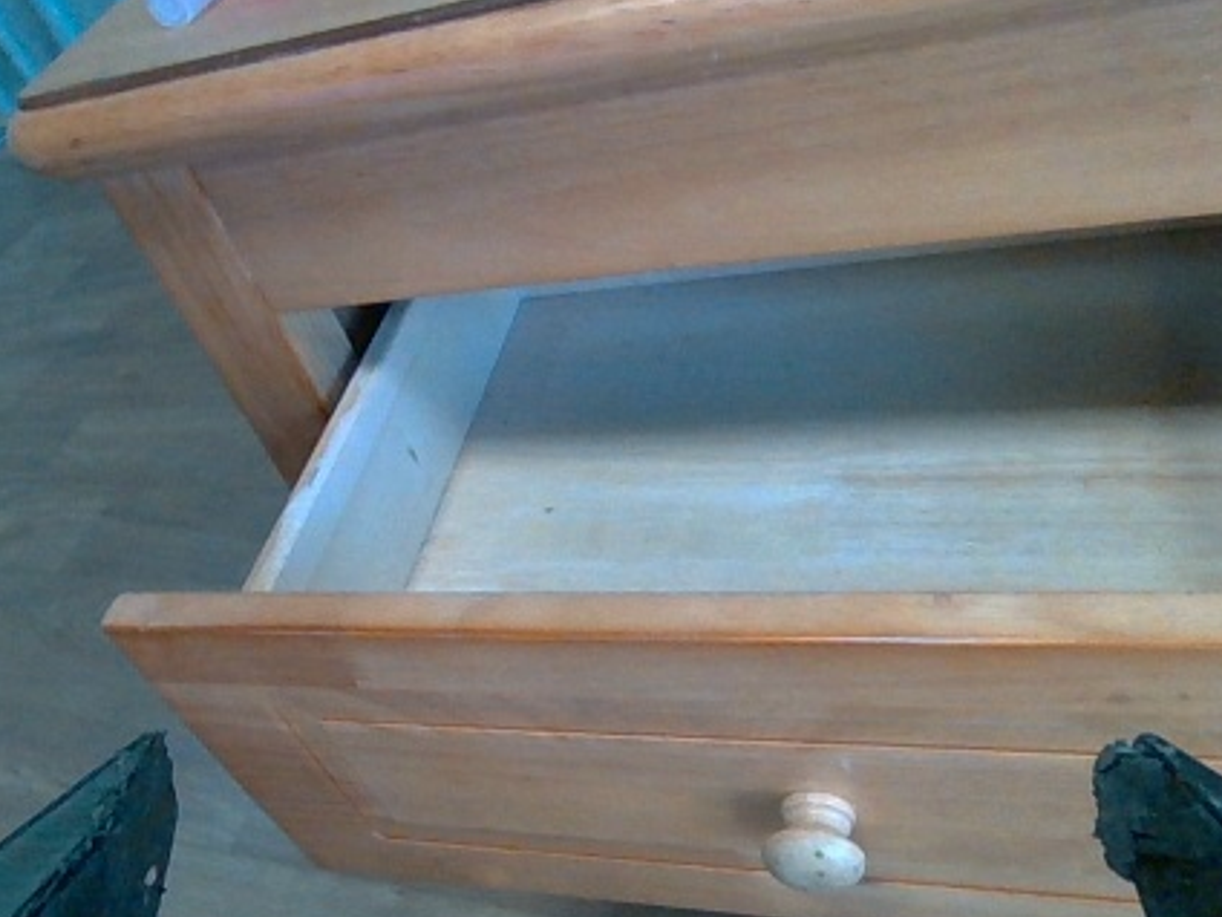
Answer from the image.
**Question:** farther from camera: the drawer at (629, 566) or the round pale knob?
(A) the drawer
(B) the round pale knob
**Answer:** A

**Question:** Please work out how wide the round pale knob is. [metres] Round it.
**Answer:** 0.02 m.

